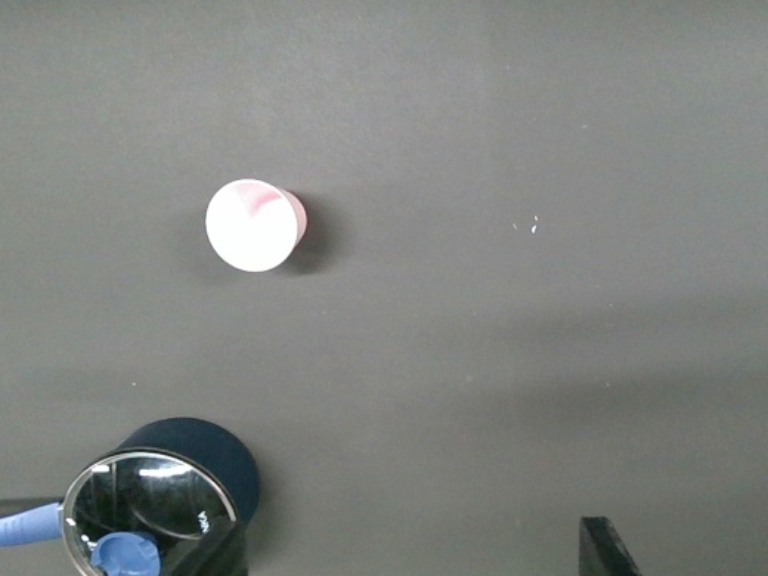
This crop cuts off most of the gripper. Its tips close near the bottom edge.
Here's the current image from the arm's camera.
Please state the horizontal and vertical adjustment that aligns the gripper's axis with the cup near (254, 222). Move 16.1 cm to the left and 13.5 cm up.
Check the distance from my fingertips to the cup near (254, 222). 40.5 cm in a straight line.
